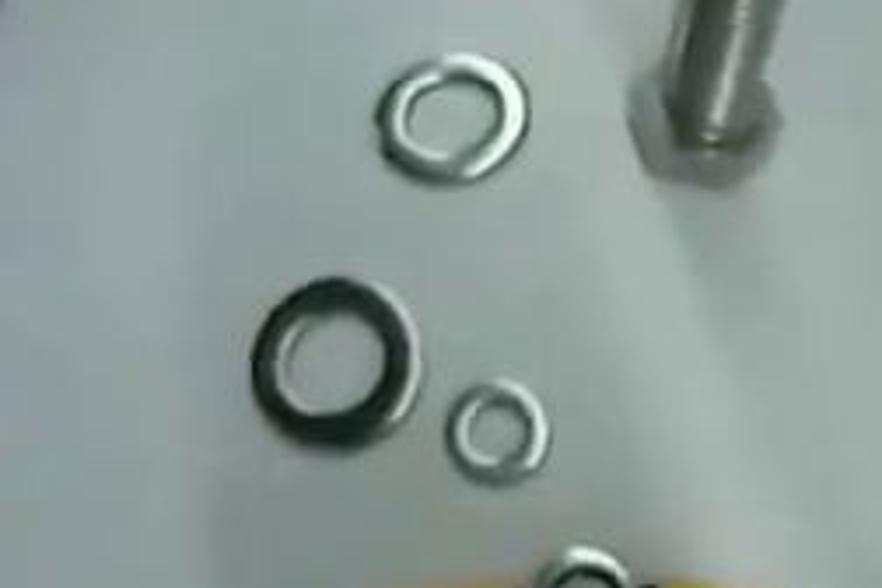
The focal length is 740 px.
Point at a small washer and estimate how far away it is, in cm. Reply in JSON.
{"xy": [428, 162], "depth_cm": 16.2}
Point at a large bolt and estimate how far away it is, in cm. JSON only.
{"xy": [708, 117], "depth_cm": 14.3}
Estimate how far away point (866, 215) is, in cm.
15.4
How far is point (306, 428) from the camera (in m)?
0.14
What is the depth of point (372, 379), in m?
0.14
